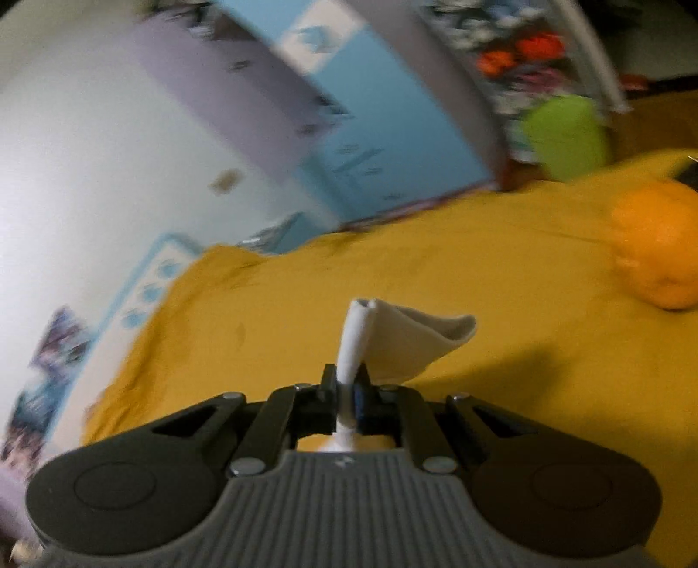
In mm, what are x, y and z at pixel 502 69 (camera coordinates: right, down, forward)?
(633, -929, 1010)

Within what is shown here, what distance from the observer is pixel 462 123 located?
1.124 meters

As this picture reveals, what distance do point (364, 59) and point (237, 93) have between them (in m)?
0.762

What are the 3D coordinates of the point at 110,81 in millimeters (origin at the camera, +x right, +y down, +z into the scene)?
(-1481, -1318, 1291)

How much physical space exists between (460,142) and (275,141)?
93.4 cm

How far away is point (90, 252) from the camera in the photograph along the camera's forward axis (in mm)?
1403

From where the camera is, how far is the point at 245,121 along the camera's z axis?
4.763 ft

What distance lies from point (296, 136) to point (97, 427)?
1819 mm

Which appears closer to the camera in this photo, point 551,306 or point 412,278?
point 551,306

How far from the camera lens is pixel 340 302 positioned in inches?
19.23

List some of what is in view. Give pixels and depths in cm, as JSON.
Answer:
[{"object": "cover", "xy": [480, 284], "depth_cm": 28.9}, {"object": "green basket", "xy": [563, 136], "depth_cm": 92.4}]

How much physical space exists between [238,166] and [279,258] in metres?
1.210

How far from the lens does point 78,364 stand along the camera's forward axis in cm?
137.1

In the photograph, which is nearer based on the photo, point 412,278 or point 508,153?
point 412,278

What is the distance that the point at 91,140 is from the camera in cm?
130.7

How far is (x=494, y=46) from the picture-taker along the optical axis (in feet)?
3.079

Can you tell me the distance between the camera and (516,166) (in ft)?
4.394

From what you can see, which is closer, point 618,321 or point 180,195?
point 618,321
